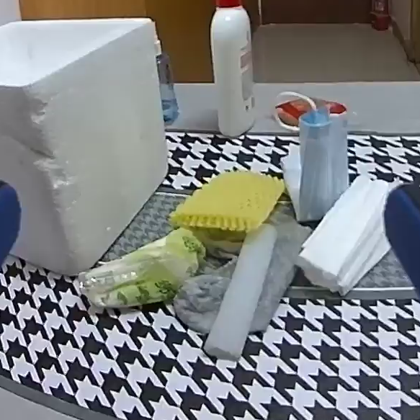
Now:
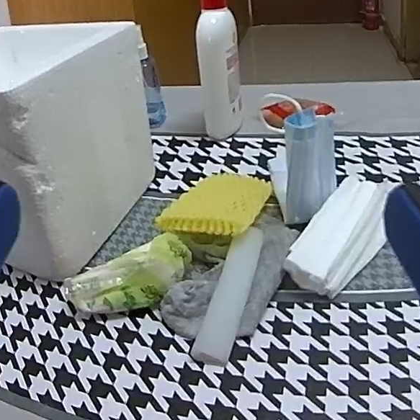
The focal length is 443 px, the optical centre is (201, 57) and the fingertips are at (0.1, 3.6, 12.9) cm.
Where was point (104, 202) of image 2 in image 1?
[119, 197]
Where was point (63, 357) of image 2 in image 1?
[76, 351]
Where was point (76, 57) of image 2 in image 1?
[93, 53]
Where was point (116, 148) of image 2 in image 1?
[132, 144]
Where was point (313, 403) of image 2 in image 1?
[324, 398]
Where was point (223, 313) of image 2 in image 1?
[236, 308]
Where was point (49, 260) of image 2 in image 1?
[64, 255]
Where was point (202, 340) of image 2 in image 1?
[215, 335]
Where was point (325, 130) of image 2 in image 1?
[339, 129]
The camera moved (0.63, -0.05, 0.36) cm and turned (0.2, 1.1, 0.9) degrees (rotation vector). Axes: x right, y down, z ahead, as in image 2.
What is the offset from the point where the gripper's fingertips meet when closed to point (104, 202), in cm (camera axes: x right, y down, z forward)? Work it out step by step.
Same point in image 1: (119, 197)
Lens distortion: too large to triangulate
Depth ≈ 34.3 cm
Right of the camera ≈ -7.9 cm
Down from the camera ≈ 11.8 cm
From the fingertips = (right, down, depth) - fingertips = (-7.9, 11.8, 34.3) - (0.1, 3.6, 12.9) = (-8.0, 8.2, 21.4) cm
Between the fingers? no
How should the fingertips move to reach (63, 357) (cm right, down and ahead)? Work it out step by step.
Same point in image 1: (76, 351)
Lens distortion: too large to triangulate
Depth ≈ 22.5 cm
Right of the camera ≈ -8.8 cm
Down from the camera ≈ 19.2 cm
From the fingertips = (right, down, depth) - fingertips = (-8.8, 19.2, 22.5) - (0.1, 3.6, 12.9) = (-8.9, 15.6, 9.6) cm
Between the fingers? no
